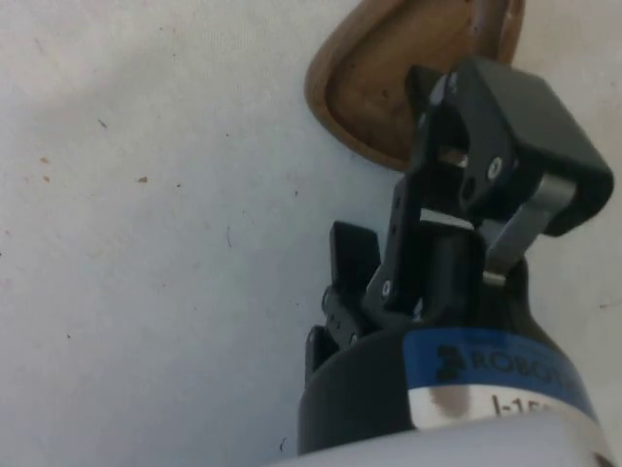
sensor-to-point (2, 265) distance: 347 mm
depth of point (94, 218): 320 mm
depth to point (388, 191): 290 mm
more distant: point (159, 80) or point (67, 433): point (67, 433)
